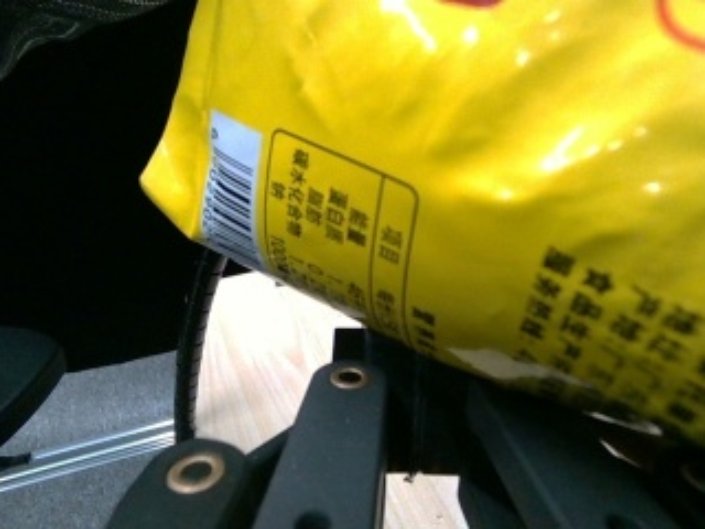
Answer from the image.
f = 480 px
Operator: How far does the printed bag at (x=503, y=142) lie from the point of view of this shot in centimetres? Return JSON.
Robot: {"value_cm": 5.2}
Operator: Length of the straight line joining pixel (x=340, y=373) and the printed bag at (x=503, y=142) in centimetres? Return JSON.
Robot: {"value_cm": 4.3}
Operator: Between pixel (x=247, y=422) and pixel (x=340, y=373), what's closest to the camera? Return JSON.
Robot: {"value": "pixel (x=340, y=373)"}
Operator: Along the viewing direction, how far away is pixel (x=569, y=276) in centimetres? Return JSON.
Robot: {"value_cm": 5.1}
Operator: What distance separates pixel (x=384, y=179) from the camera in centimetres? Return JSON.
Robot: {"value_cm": 5.8}
